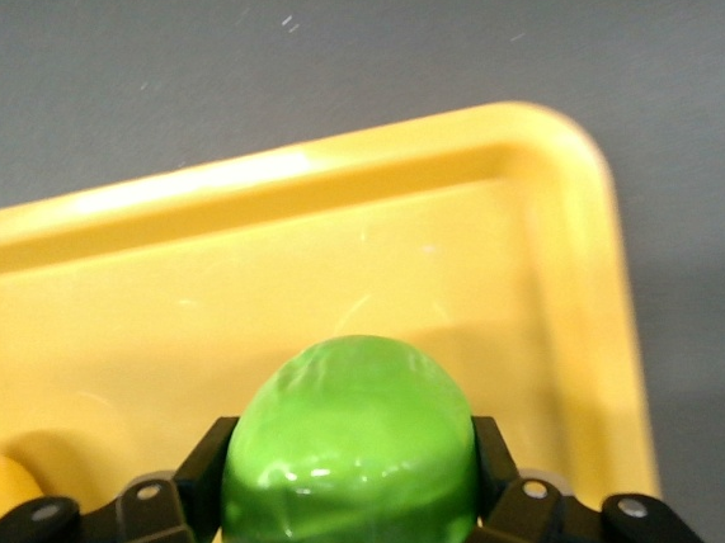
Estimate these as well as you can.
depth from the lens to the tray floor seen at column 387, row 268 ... 0.212 meters
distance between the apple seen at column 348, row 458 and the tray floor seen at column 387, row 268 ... 0.105 meters
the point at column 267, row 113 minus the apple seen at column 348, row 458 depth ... 0.096 meters
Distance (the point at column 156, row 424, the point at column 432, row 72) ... 0.203 meters
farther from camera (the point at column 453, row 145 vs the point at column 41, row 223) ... the point at column 41, row 223
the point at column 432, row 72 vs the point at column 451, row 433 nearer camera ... the point at column 451, row 433
